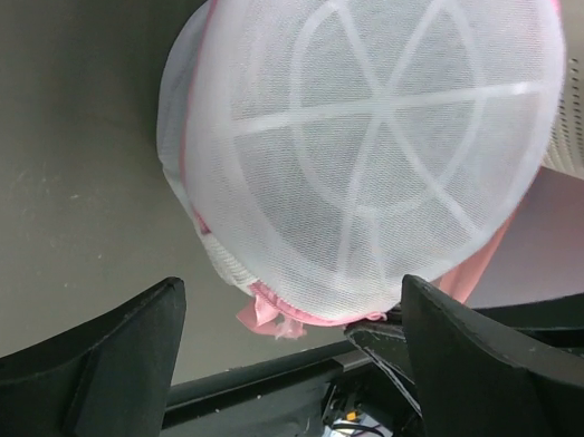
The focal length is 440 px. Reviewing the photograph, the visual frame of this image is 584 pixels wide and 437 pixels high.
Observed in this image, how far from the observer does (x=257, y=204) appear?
0.505 ft

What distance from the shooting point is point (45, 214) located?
216 millimetres

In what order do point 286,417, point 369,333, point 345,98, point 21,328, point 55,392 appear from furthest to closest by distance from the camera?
point 286,417 → point 21,328 → point 369,333 → point 345,98 → point 55,392

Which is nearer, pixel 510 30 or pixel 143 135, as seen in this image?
pixel 510 30

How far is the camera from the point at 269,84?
0.147 meters

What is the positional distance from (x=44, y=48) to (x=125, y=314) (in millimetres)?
146

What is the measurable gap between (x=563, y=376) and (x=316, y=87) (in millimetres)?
117

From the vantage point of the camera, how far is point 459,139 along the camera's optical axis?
17.2cm

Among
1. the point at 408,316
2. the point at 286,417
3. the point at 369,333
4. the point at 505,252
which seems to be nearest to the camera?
the point at 408,316

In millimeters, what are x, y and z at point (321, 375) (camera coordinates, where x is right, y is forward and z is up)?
(33, 499, -181)

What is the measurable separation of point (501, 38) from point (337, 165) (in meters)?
0.077

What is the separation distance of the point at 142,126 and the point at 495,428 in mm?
215

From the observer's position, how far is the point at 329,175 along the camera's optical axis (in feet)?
0.530

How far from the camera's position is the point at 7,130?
190mm

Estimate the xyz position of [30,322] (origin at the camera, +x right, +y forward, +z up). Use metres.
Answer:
(-0.141, 0.231, -0.056)

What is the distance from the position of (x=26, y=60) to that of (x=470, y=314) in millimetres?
199

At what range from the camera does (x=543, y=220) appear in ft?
2.287

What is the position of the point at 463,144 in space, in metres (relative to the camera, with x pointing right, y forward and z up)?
(0.068, 0.173, 0.029)

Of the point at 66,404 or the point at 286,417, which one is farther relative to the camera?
the point at 286,417

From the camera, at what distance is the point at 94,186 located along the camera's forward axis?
0.749 feet

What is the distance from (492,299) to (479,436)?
0.738 meters

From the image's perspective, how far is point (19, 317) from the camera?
225mm

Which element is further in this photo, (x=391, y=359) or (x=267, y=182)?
(x=391, y=359)
